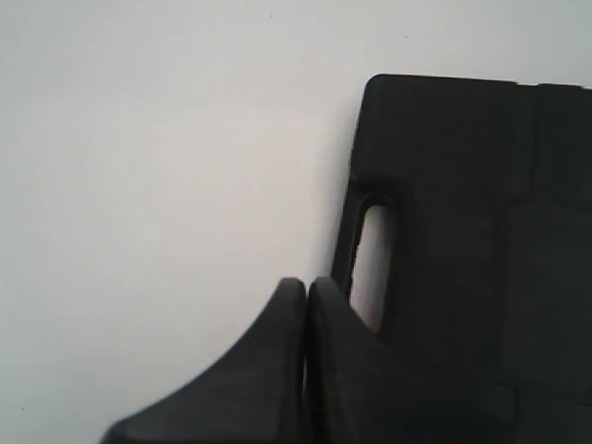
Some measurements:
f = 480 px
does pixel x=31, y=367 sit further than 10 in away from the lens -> yep
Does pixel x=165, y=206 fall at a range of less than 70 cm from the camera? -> yep
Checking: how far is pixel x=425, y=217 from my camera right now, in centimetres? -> It's 30.0 cm away.
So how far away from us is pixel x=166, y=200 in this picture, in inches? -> Depth: 16.0 in.
